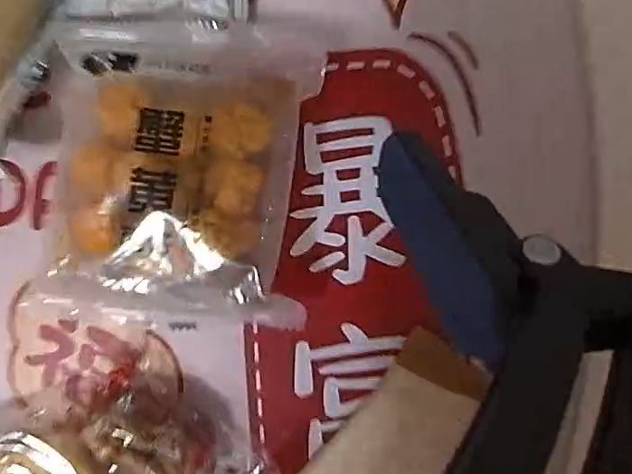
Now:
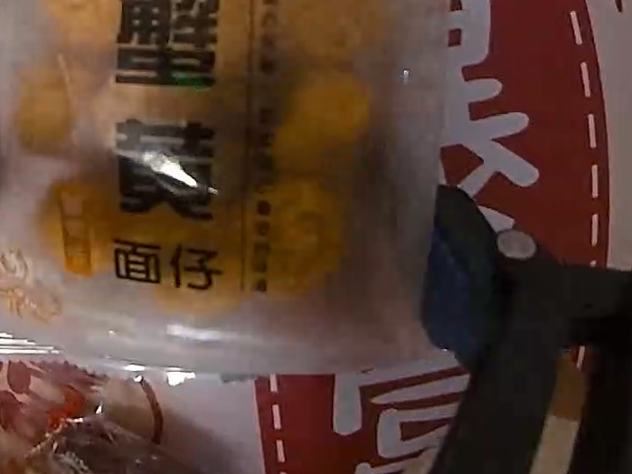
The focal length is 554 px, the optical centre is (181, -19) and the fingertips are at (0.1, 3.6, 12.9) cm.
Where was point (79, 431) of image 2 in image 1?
[131, 389]
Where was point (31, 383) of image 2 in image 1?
[94, 361]
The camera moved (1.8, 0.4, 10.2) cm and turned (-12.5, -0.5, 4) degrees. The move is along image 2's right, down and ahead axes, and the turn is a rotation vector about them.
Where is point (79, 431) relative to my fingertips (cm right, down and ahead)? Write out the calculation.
Match in image 1: (131, 389)
Lens distortion: significant, but it mostly cancels in the depth
Corrected for the turn = (131, 389) rotated by (12.5, 0.5, -4) degrees = (163, 228)
Parallax in y = 228 − 431 = -203 px
Pixels from centre = 228 − (-19) = 247 px
Depth = (focal length × move down − pixels from centre × move ahead) / parallax = (554 × 0.4 − 247 × 10.2) / (-203) = (221.6 − 2519.4) / (-203) = -2297.8 / (-203) = 11.3 cm
Right of the camera ≈ -2.8 cm
Down from the camera ≈ 12.3 cm
From the fingertips = (right, down, depth) − fingertips = (-2.8, 12.3, 11.3) − (0.1, 3.6, 12.9) = (-2.9, 8.7, -1.6) cm
Between the fingers? no
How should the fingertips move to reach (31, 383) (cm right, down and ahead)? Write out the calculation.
Match in image 1: (94, 361)
Lens distortion: significant, but it mostly cancels in the depth
Corrected for the turn = (94, 361) rotated by (12.5, 0.5, -4) degrees = (128, 208)
Parallax in y = 208 − 383 = -175 px
Pixels from centre = 208 − (-19) = 227 px
Depth = (focal length × move down − pixels from centre × move ahead) / parallax = (554 × 0.4 − 227 × 10.2) / (-175) = (221.6 − 2315.4) / (-175) = -2093.8 / (-175) = 12.0 cm
Right of the camera ≈ -4.2 cm
Down from the camera ≈ 11.2 cm
From the fingertips = (right, down, depth) − fingertips = (-4.2, 11.2, 12.0) − (0.1, 3.6, 12.9) = (-4.3, 7.6, -0.9) cm
Between the fingers? no
